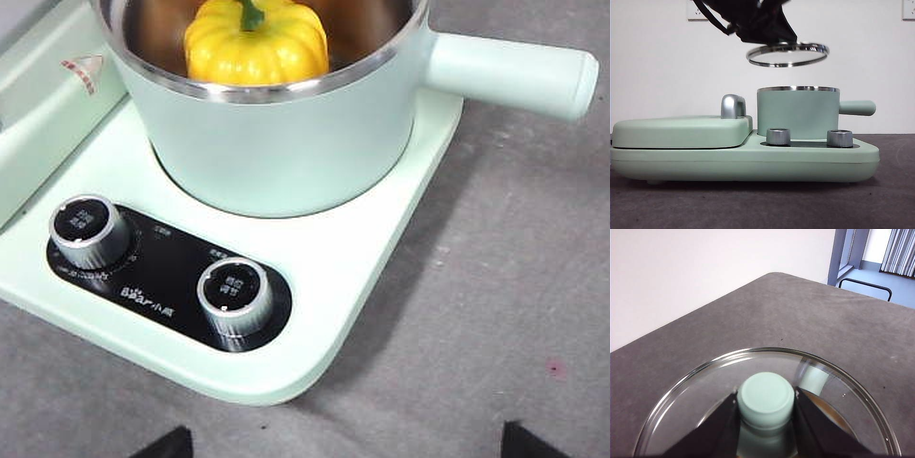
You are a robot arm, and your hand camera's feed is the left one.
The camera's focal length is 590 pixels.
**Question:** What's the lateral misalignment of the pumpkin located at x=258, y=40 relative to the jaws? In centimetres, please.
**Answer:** left by 4.6 centimetres

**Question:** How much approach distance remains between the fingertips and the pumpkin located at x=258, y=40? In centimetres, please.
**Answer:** 23.7 centimetres

